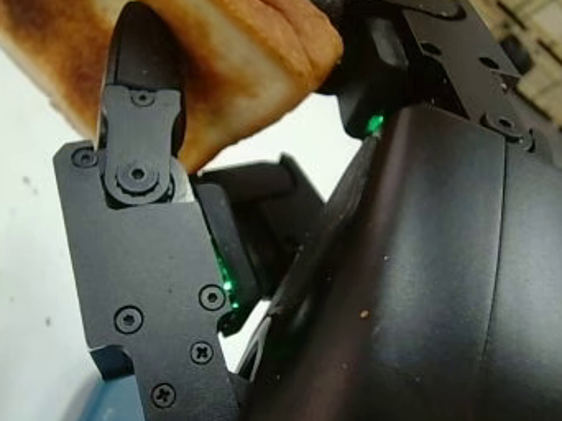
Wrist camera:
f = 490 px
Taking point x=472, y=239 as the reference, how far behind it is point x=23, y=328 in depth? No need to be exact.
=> by 151 mm
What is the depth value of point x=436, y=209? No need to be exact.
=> I'd estimate 66 mm.
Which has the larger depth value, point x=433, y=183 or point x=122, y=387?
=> Point x=122, y=387 is more distant.
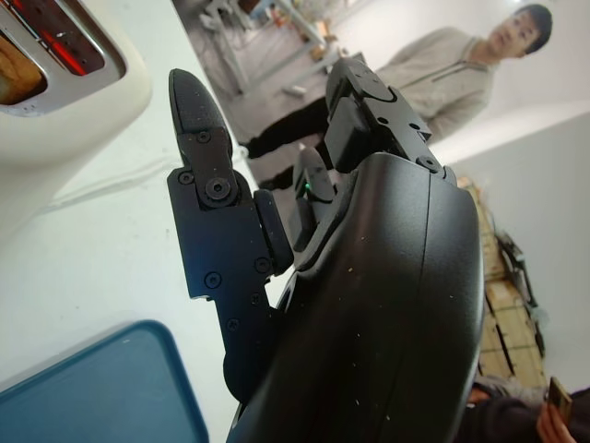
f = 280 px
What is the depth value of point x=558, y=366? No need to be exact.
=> I'd estimate 2461 mm.
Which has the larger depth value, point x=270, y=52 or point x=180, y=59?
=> Point x=270, y=52 is more distant.
